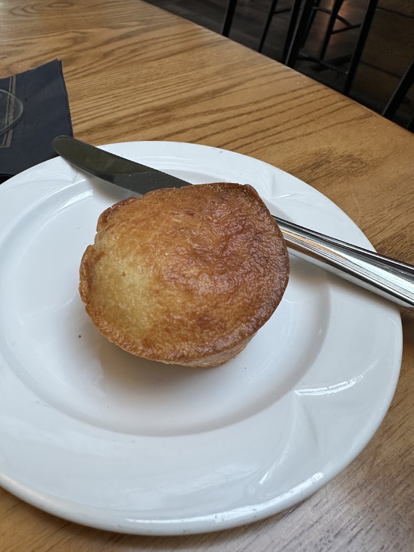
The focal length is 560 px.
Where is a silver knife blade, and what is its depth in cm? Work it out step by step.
Location: (113, 166)
Opposite edges: (53, 144), (187, 185)
Span in pixels = sqrt((187 - 53)^2 + (185 - 144)^2) = 140 px
True span: about 7.6 cm
Distance from the camera = focal length * true span / span in pixels = 560 * 7.6 / 140 = 30.4 cm
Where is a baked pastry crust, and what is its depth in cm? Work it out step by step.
Location: (185, 272)
Opposite edges: (82, 300), (284, 244)
Span in pixels = sqrt((284 - 82)^2 + (300 - 244)^2) = 210 px
True span: about 8.8 cm
Distance from the camera = focal length * true span / span in pixels = 560 * 8.8 / 210 = 23.5 cm
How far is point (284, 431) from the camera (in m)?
0.21
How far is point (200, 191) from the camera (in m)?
0.26
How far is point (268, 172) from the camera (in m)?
0.31
